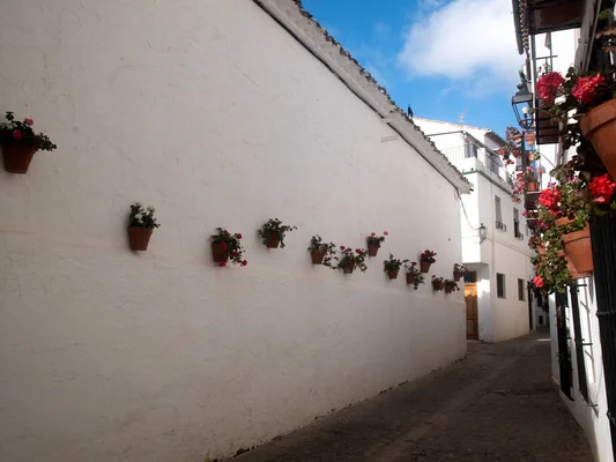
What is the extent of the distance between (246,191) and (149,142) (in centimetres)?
151

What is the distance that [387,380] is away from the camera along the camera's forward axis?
9589 mm

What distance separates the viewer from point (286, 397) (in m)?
6.44

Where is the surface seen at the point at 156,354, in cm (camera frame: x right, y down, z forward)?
(-131, 107, 462)

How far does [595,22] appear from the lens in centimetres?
252

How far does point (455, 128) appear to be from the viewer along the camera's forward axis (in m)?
22.2

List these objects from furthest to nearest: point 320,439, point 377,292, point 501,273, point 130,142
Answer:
1. point 501,273
2. point 377,292
3. point 320,439
4. point 130,142

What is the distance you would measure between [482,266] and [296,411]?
1396 cm

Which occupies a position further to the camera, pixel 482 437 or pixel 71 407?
pixel 482 437

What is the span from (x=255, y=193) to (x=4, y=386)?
3.40 meters

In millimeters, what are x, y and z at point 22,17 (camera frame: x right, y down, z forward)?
(-1961, -1466, 3675)

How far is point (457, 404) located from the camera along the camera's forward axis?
8.41m

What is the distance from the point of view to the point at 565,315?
26.2 ft

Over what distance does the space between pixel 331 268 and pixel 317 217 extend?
803mm

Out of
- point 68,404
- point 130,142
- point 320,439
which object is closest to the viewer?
point 68,404

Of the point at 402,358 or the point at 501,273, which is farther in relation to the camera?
the point at 501,273

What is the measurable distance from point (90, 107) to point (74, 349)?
1843mm

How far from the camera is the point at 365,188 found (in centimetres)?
937

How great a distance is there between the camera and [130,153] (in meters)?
4.51

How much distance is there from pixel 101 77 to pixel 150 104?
1.90 ft

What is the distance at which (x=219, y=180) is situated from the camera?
5.59 metres

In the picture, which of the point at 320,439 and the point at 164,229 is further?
the point at 320,439

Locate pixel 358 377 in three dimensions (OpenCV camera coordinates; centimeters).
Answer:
(81, 234, 843)
